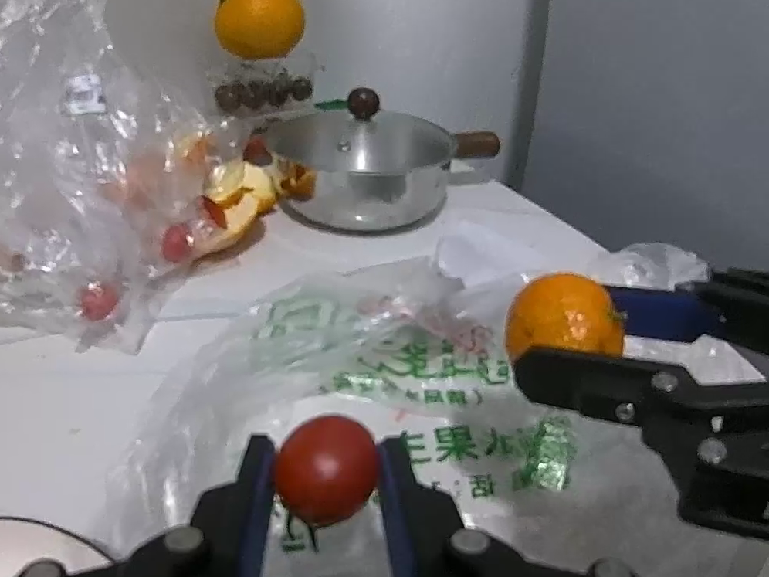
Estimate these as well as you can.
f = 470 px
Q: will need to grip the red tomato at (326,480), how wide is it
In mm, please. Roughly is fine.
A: 28 millimeters
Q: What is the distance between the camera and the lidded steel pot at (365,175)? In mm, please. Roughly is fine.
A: 342 millimeters
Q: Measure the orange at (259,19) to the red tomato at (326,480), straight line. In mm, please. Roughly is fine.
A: 456 millimeters
